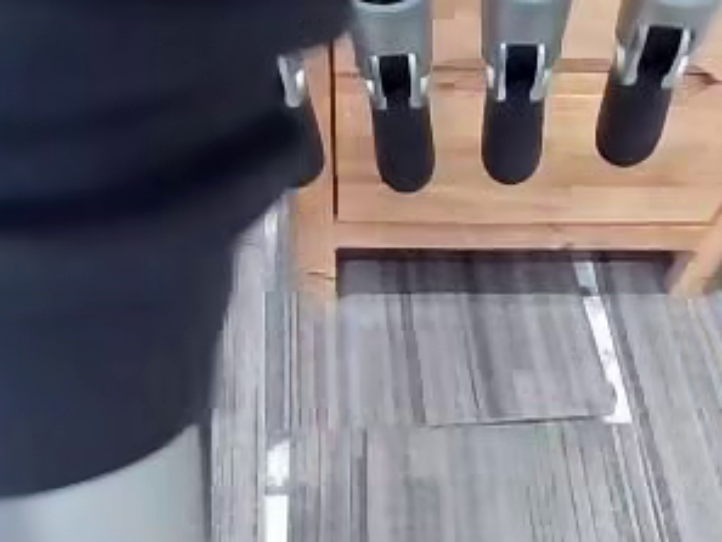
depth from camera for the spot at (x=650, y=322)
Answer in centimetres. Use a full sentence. The distance from the camera to the spot at (x=650, y=322) is 76.3 centimetres.
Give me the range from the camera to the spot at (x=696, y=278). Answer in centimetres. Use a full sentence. The estimated depth of the spot at (x=696, y=278) from the camera is 76.6 centimetres.
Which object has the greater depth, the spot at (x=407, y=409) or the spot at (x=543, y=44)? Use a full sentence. In terms of distance to the camera, between the spot at (x=407, y=409) and the spot at (x=543, y=44) the larger belongs to the spot at (x=407, y=409).
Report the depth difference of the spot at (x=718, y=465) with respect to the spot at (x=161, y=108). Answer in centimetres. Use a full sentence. How much farther the spot at (x=718, y=465) is than the spot at (x=161, y=108) from the camera: 61.2 centimetres.
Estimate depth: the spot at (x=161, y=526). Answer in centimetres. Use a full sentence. Along the camera's viewing axis, the spot at (x=161, y=526) is 7.4 centimetres out.
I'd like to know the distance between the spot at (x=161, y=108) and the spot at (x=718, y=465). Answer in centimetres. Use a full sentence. The straight-line distance between the spot at (x=161, y=108) and the spot at (x=718, y=465) is 72.6 centimetres.
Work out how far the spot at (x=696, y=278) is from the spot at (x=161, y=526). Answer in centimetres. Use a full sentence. The estimated distance from the spot at (x=161, y=526) to the spot at (x=696, y=278) is 78.2 centimetres.
